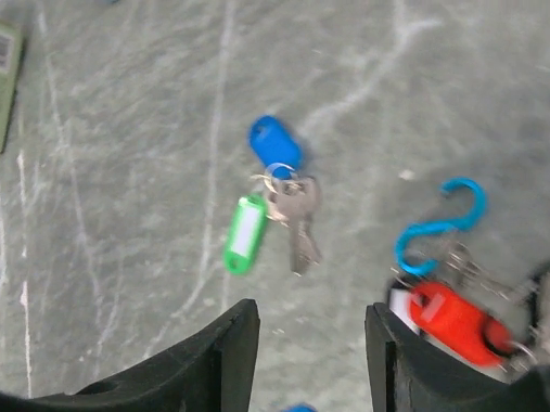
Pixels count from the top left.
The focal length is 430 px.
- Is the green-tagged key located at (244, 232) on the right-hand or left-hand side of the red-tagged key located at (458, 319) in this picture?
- Left.
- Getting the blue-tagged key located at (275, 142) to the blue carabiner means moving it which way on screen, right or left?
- Right.
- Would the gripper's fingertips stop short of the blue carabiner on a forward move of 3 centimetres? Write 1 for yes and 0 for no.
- 1
